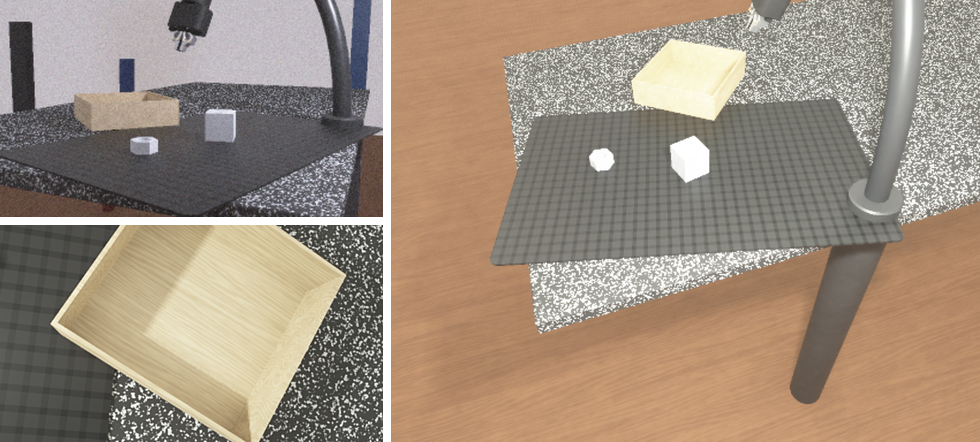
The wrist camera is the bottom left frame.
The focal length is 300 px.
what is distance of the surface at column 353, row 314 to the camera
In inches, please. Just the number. 15.0
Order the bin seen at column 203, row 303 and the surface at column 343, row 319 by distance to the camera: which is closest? bin seen at column 203, row 303
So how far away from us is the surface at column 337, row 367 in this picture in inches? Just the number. 14.4
